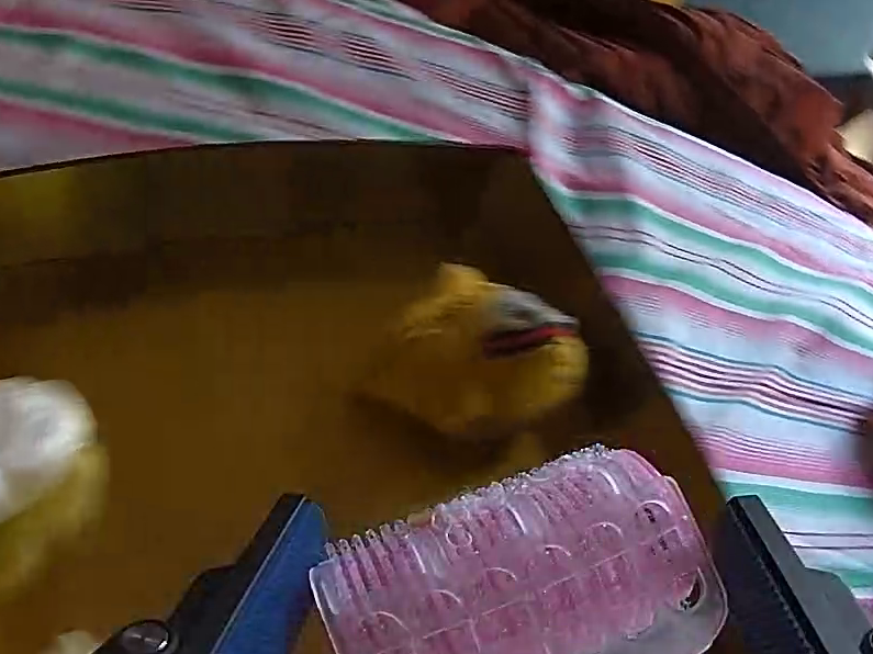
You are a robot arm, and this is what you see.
Prompt: Give your best guess for how wide the yellow toy seen at [480, 359] is. Roughly is fine. Reply in plain English.
Response: The true width of the yellow toy seen at [480, 359] is 0.07 meters.

Prompt: Let me know the depth of the yellow toy seen at [480, 359]. Roughly is fine. Reply in plain English.
Response: The camera is separated from the yellow toy seen at [480, 359] by 0.23 meters.

Prompt: What distance is the gold tray from the camera at? Roughly is fine. Reply in plain English.
Response: The picture puts the gold tray at a depth of 0.25 meters.

